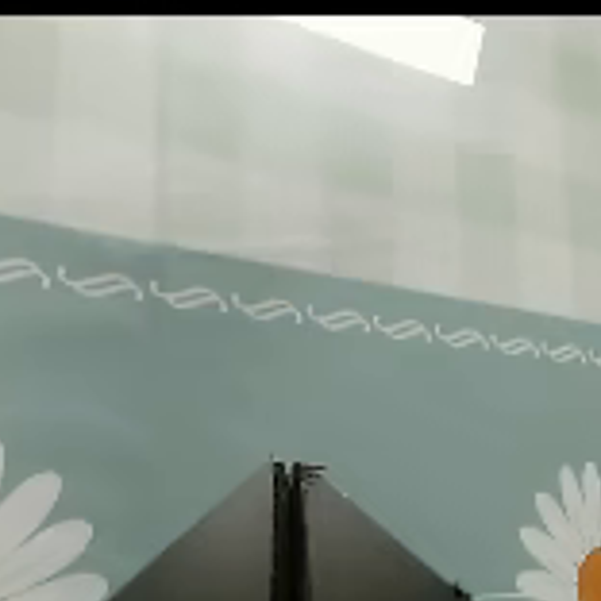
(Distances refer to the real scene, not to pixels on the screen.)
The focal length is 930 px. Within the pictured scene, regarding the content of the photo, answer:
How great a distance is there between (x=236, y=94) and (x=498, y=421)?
190mm

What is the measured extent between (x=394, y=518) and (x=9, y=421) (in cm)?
16.5

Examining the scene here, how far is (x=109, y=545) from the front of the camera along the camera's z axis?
311mm

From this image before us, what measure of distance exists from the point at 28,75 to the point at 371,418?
0.620 feet

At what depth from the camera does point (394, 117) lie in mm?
435

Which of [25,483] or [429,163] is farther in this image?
[429,163]

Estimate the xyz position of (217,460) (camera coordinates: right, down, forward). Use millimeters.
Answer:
(-31, 60, 342)

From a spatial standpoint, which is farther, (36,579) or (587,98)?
(587,98)

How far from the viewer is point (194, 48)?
1.248ft

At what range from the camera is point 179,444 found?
1.100 ft

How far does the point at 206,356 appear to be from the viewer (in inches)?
13.79

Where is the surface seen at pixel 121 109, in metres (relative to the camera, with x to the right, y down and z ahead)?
(-0.068, -0.072, 0.354)

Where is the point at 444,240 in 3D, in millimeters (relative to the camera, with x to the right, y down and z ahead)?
(68, -28, 436)

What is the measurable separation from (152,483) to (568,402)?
230 millimetres

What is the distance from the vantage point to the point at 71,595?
11.79 inches

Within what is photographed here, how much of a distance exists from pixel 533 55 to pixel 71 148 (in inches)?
10.89

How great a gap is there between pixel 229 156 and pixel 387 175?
0.271 feet

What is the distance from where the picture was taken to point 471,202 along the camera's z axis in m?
0.452

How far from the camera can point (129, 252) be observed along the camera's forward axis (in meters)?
0.343

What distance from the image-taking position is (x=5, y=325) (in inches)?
12.21
